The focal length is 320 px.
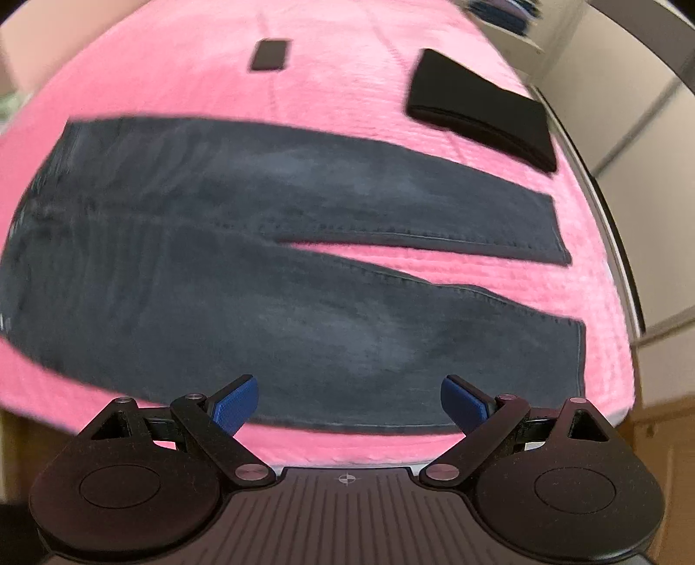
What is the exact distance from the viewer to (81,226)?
0.306 metres

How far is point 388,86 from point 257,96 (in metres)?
0.248

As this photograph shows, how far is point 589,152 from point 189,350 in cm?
181.7

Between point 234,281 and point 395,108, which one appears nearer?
point 234,281

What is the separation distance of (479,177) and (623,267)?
116.8 centimetres

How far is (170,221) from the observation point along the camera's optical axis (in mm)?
335

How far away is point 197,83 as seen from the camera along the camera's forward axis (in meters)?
0.447

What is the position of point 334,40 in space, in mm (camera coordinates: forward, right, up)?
(581, -41, 607)

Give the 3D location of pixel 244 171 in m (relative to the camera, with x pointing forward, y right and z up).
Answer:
(0.376, -0.136, 0.164)

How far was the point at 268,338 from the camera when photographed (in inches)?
12.51

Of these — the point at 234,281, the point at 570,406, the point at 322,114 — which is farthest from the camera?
the point at 322,114

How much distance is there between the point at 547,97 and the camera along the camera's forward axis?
4.527 feet

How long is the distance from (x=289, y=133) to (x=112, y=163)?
27.1 centimetres

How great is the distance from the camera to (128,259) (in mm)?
310

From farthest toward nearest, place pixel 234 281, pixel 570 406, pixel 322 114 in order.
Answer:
pixel 322 114 > pixel 234 281 > pixel 570 406

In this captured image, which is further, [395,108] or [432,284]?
[395,108]

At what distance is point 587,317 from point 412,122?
0.419 metres

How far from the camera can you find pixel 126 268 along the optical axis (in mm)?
306

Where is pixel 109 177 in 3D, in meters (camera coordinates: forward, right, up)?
(0.339, -0.341, 0.173)

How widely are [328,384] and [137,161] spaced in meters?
0.398

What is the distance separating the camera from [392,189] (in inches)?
15.84

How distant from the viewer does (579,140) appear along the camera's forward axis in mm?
1238

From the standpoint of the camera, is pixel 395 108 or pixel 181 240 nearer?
pixel 181 240
